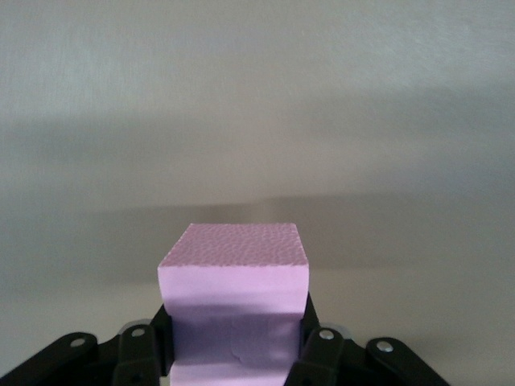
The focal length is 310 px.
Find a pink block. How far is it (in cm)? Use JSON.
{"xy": [233, 279], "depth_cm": 11.8}
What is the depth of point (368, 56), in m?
0.21
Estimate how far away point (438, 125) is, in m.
0.22
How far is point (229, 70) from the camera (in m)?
0.21
